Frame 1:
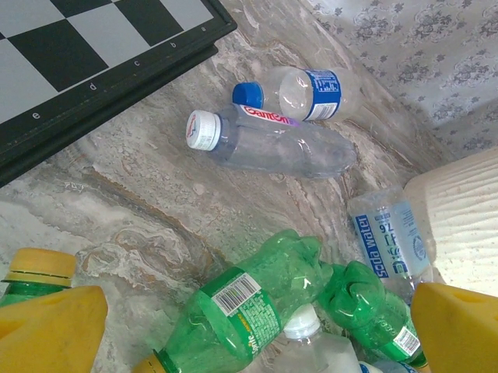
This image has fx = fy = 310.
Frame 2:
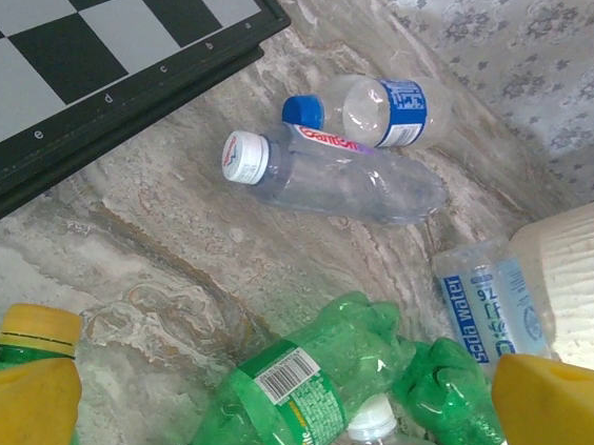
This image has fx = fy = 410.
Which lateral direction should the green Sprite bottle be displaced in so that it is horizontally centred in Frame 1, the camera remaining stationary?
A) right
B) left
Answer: A) right
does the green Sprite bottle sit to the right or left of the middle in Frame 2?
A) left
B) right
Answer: B) right
